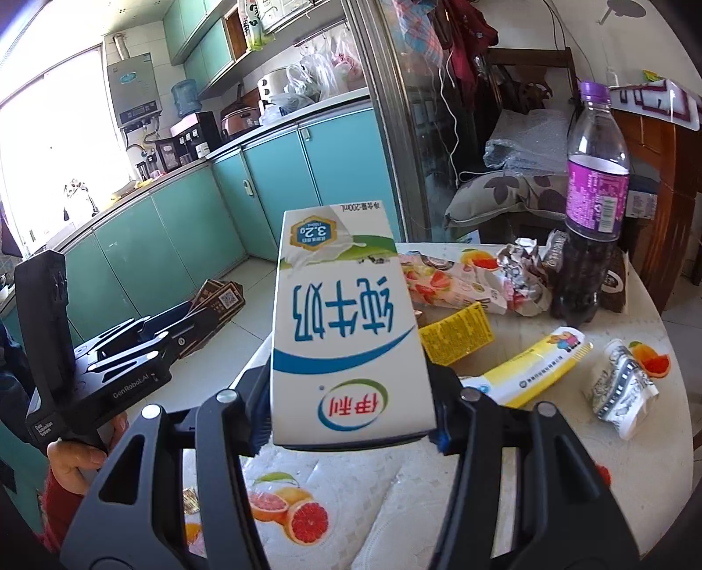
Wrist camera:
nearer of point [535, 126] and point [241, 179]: point [535, 126]
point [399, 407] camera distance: 7 cm
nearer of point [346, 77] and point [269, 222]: point [346, 77]
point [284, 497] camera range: 16 cm
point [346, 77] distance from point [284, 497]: 142 cm
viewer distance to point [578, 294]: 20 cm
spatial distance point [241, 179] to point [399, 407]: 144 cm
